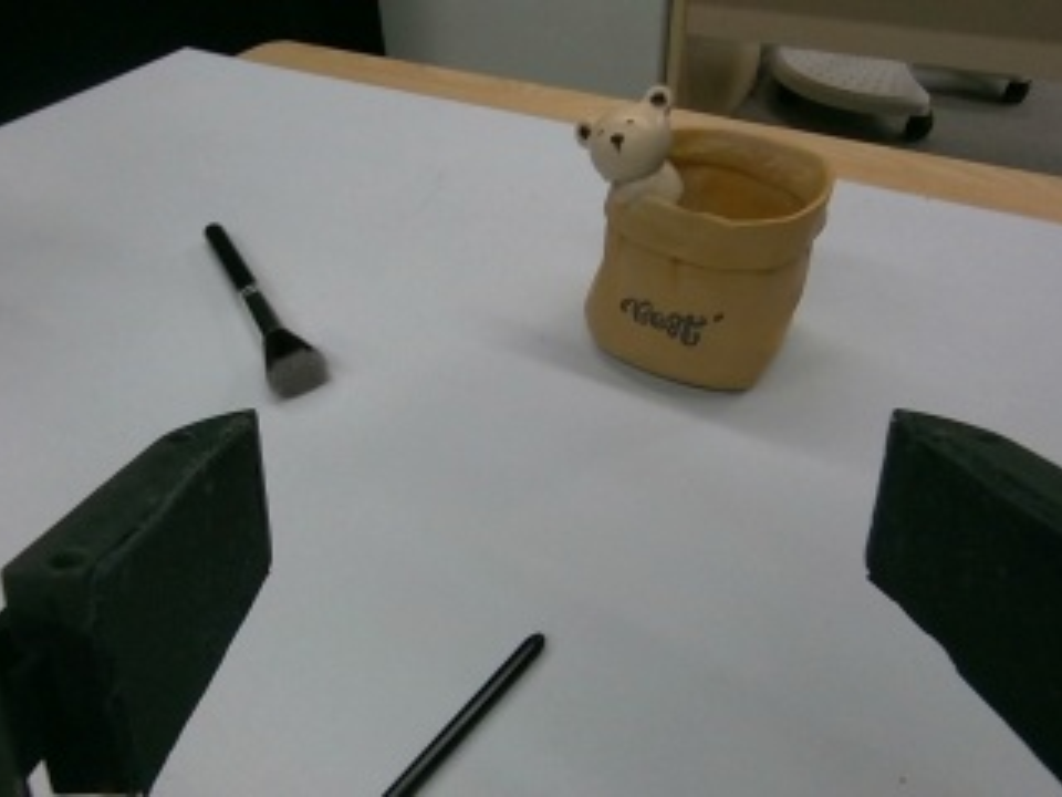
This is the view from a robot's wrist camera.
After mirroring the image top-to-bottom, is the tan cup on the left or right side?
right
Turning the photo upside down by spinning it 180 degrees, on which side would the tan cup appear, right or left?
left
